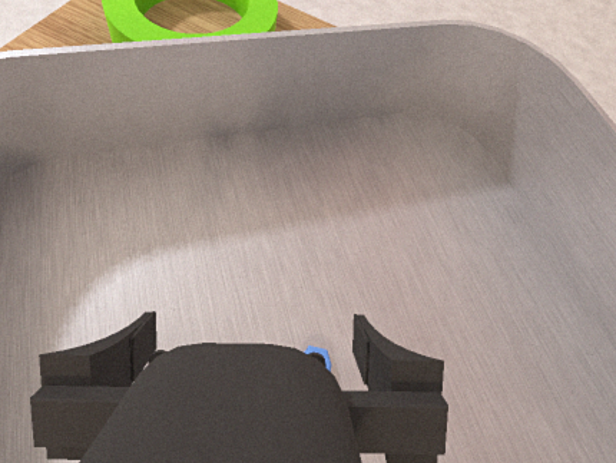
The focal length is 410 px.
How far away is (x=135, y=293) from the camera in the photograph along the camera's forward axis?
0.619 feet

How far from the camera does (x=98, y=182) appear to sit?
0.211 metres

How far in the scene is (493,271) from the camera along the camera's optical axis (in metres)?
0.232

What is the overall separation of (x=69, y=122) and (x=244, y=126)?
0.093 meters

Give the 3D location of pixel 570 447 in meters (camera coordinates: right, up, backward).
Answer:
(0.117, -0.096, -0.196)

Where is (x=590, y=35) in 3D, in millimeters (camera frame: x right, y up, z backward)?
(1232, 864, -1850)

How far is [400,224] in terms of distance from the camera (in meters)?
0.235

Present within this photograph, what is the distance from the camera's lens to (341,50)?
8.29 inches

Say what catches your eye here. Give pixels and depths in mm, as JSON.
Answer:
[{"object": "bin", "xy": [278, 244], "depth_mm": 215}]

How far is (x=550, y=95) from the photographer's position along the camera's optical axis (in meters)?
0.225

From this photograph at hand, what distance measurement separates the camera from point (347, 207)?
23.3cm

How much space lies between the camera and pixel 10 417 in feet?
0.516

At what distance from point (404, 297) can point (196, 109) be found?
148 mm
